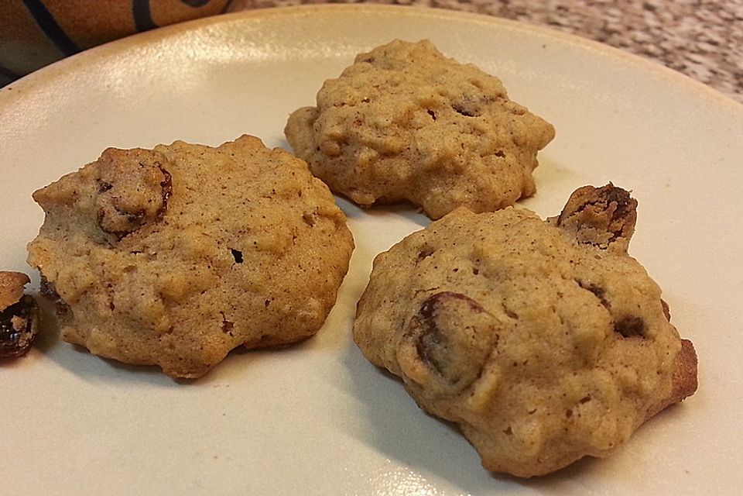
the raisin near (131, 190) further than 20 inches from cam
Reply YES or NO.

NO

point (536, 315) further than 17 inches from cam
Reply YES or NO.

NO

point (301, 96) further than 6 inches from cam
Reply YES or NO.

YES

